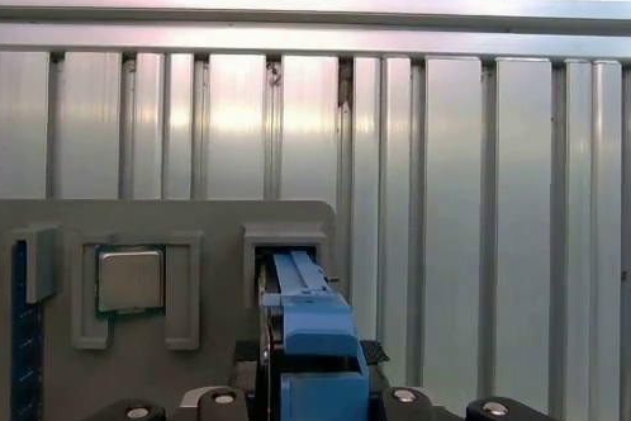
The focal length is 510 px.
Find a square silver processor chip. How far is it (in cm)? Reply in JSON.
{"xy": [131, 272], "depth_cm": 25.6}
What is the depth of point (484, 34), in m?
0.279
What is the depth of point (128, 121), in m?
0.280
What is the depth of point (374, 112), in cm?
27.9
